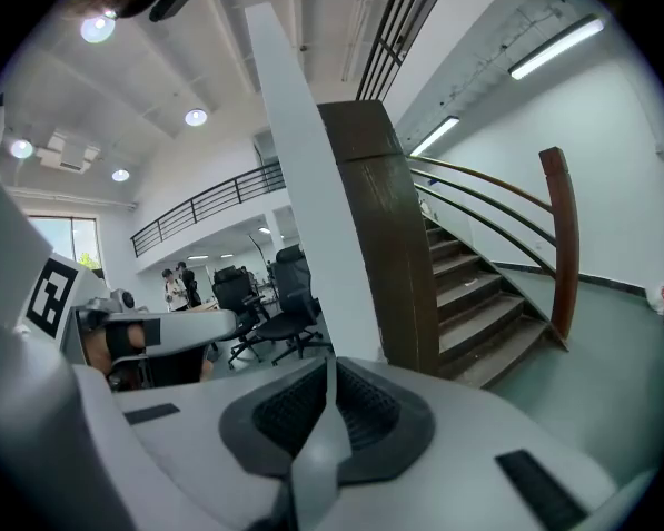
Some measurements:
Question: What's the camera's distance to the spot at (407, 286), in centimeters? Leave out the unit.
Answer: 30.9

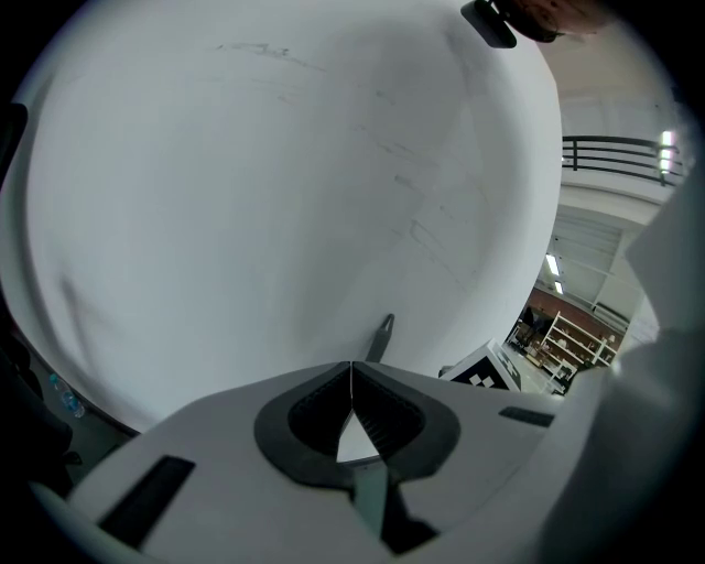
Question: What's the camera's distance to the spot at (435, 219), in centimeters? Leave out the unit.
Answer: 20.6

